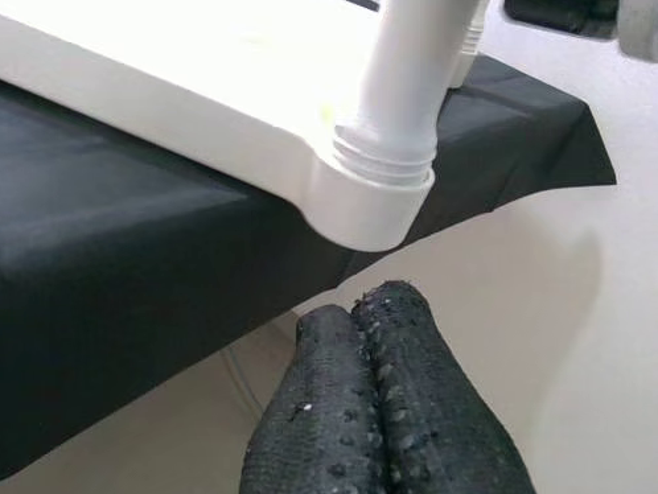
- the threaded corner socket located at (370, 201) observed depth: 0.266 m
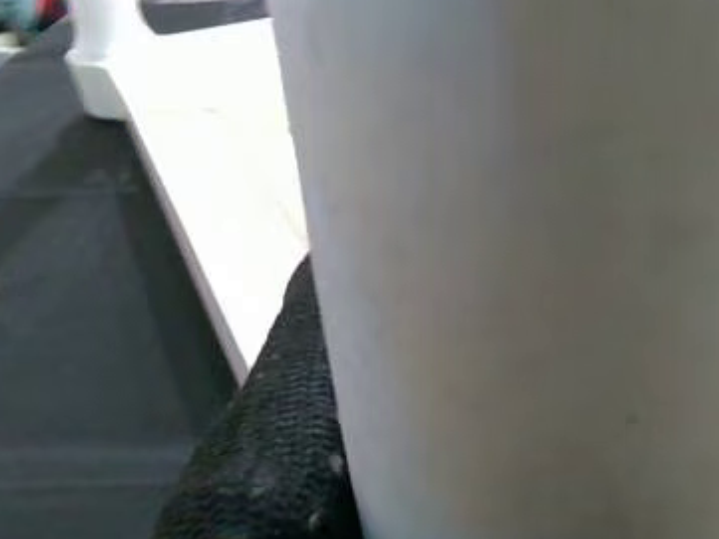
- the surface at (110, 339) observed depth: 0.328 m
